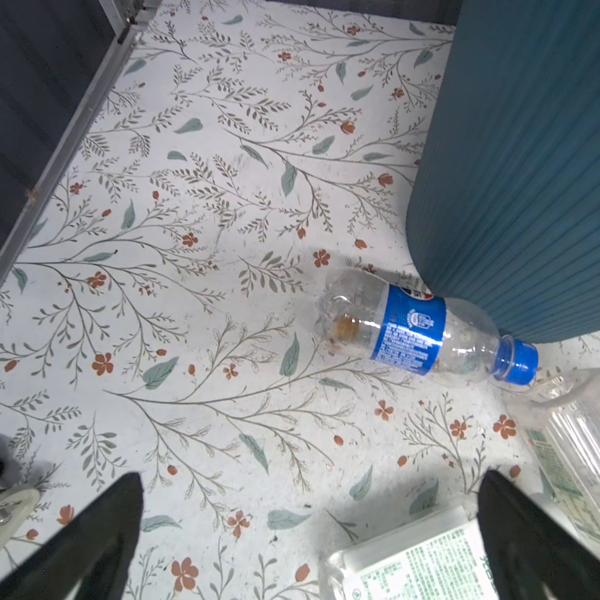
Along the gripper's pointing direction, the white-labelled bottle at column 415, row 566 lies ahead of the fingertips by 5.2 cm.
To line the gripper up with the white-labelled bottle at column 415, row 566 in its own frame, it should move 6.5 cm right and 13.7 cm down.
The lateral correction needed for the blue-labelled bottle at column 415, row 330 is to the right.
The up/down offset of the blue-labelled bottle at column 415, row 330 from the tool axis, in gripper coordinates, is 3.4 cm down.
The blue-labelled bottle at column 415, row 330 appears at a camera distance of 23.2 cm.
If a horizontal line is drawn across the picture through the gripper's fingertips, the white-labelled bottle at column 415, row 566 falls below it.
